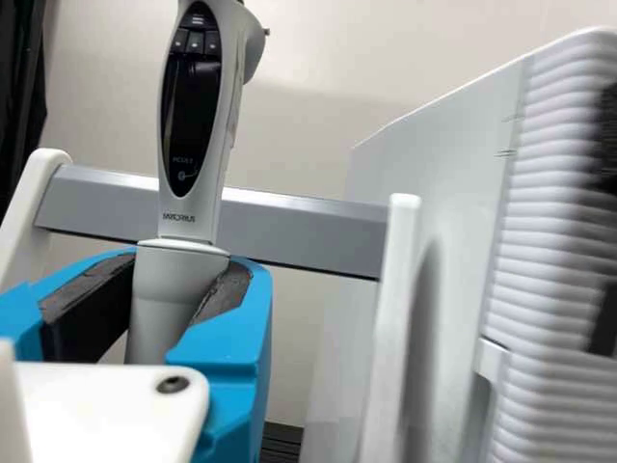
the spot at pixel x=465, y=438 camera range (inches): 9.2
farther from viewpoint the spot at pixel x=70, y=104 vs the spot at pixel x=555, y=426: spot at pixel x=70, y=104
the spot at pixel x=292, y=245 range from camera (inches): 11.1
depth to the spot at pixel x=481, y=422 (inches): 8.7
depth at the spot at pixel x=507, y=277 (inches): 8.6
